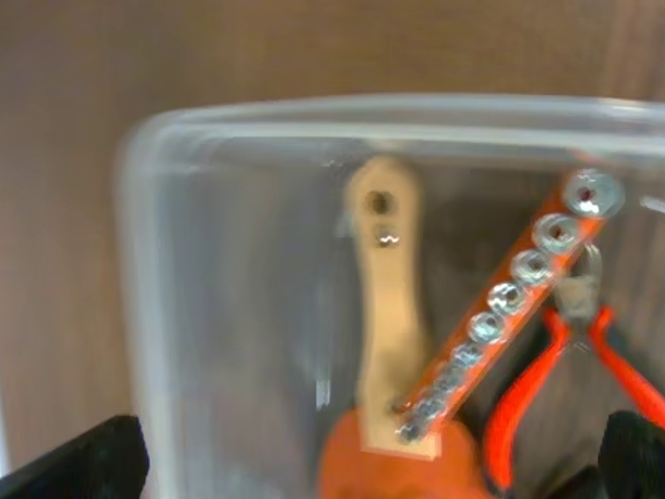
**What's the forward offset of the pliers at pixel (578, 321) from the fingertips along the tool axis? No need to be exact. Spell it out.**
nine centimetres

**lateral offset of the pliers at pixel (578, 321) from the gripper fingers? No need to be exact. Spell it out.**
eight centimetres right

